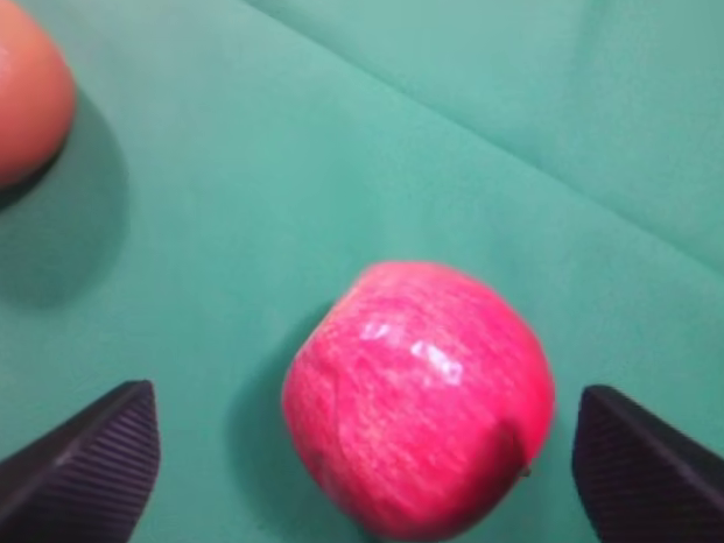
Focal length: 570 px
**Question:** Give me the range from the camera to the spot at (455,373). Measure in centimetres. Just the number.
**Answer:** 14.6

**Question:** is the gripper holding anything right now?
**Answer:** no, its fingers are open and don't seem to be gripping anything.

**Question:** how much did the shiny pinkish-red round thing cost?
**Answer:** can't tell from the photo

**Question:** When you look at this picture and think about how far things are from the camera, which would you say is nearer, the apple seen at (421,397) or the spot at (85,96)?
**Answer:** apple seen at (421,397)

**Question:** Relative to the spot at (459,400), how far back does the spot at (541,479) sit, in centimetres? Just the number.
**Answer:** 7.0

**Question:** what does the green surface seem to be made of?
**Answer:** some kind of fabric

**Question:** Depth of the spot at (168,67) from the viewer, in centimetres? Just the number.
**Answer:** 23.3

